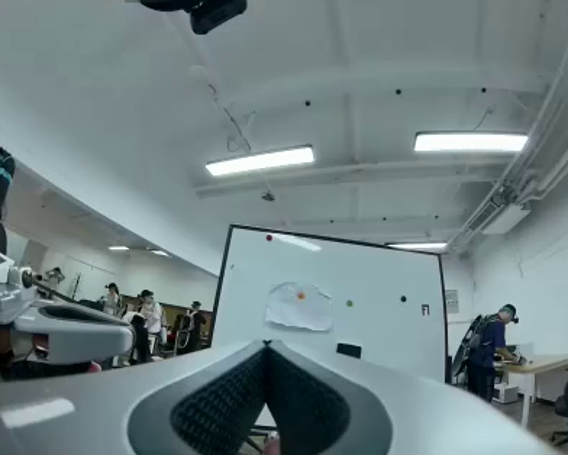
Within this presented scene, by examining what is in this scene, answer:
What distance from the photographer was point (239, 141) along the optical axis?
2332 millimetres

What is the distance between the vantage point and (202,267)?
4697 mm

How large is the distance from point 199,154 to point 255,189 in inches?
43.26

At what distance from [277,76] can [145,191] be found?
2910 millimetres

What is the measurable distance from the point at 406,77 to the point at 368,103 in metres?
0.537

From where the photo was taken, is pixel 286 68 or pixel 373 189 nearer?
pixel 286 68

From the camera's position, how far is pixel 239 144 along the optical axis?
235.6 cm

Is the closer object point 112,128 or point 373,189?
point 112,128

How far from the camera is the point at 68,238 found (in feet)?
12.974

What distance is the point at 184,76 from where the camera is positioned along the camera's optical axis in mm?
2132

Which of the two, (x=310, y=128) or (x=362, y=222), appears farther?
(x=362, y=222)

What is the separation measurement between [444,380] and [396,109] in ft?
9.118

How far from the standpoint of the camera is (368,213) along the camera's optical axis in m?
4.251

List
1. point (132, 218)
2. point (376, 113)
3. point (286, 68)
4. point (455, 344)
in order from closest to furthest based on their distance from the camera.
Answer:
point (286, 68) → point (376, 113) → point (132, 218) → point (455, 344)

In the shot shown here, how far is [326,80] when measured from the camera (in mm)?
2139

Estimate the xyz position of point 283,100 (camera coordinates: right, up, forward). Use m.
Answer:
(0.008, 1.533, 2.439)

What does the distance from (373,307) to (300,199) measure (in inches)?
127.82

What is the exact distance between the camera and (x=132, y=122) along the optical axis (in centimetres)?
269.7

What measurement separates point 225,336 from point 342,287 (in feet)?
1.902

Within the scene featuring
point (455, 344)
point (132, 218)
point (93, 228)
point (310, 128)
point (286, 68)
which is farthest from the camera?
point (93, 228)

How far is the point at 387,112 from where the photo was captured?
8.058ft

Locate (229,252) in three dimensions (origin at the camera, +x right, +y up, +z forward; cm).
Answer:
(-25.8, -12.1, 101.1)

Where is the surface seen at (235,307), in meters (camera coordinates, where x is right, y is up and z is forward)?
(-0.210, -0.354, 0.906)
